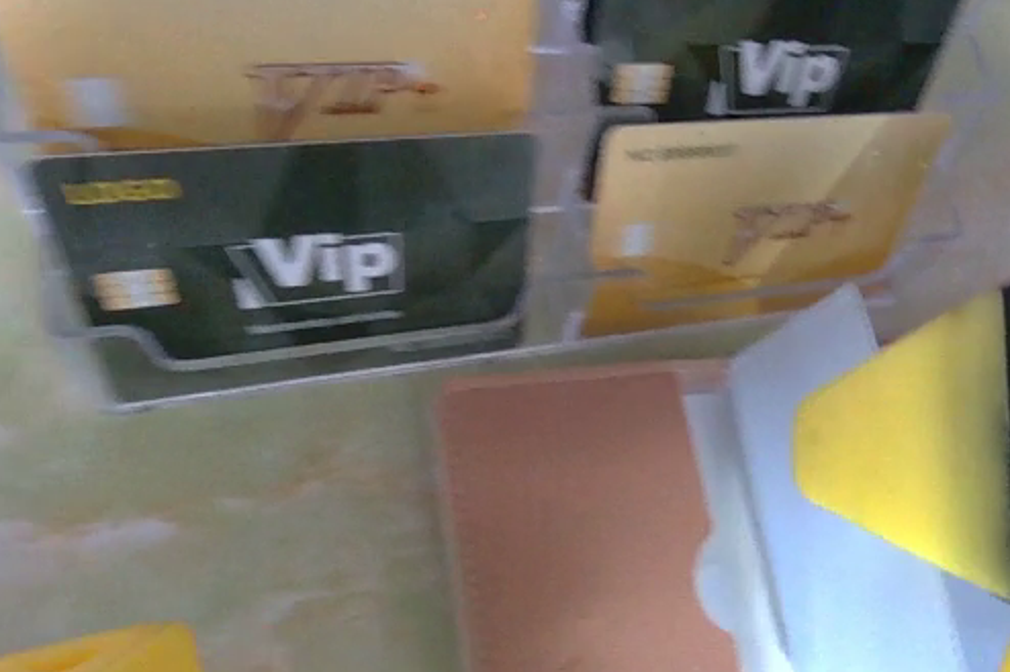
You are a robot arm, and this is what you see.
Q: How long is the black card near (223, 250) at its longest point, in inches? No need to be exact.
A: 3
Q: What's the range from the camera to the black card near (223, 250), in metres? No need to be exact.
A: 0.15
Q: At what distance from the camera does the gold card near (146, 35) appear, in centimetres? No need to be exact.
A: 13
